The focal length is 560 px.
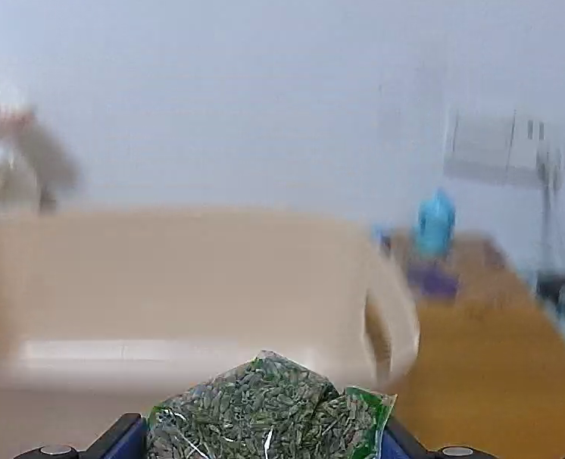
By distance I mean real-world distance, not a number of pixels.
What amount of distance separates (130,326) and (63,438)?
0.203m

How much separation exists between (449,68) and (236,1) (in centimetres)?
26.6

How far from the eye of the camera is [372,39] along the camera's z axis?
2.108 feet

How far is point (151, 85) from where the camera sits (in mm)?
661

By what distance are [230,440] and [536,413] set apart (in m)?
0.341

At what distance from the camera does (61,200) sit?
2.337 feet

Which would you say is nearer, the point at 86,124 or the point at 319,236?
the point at 319,236

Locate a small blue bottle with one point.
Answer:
[436,217]

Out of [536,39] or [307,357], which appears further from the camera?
[536,39]

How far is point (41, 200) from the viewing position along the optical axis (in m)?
0.710

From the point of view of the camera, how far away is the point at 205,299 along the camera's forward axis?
419mm

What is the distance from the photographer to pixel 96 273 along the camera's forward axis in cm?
40.9

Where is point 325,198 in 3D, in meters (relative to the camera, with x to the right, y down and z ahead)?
(0.054, -0.040, 0.713)

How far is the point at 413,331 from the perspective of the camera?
0.841 ft

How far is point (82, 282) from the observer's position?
410 mm

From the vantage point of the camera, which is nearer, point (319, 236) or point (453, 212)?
point (319, 236)

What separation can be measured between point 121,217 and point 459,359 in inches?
11.56

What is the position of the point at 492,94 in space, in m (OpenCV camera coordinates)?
(0.263, -0.174, 0.663)
